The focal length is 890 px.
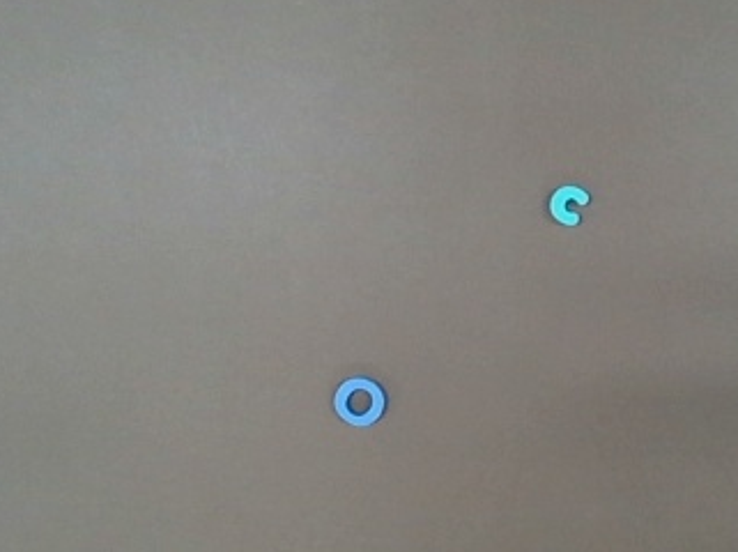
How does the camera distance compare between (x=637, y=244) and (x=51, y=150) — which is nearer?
(x=637, y=244)

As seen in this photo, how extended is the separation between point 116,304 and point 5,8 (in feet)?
0.68

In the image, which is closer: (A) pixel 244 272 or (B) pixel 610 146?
(B) pixel 610 146

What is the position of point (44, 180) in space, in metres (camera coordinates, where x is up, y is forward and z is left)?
(0.063, 0.618, 0.213)

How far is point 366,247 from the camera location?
0.59 m

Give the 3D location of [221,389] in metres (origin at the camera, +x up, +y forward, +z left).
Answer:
(-0.077, 0.617, 0.097)

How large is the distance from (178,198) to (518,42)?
0.25 metres

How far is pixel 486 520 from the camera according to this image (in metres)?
0.60

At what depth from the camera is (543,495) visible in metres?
0.59

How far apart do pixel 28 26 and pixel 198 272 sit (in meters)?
0.20

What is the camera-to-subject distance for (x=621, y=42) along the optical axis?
1.840 ft

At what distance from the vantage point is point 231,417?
61.8 centimetres

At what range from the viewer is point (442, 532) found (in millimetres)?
606

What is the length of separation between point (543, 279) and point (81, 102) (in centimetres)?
32.6

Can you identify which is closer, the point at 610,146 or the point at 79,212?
the point at 610,146

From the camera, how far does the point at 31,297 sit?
627 millimetres

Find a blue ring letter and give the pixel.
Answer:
(362, 399)

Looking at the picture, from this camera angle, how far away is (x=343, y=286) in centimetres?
60.0
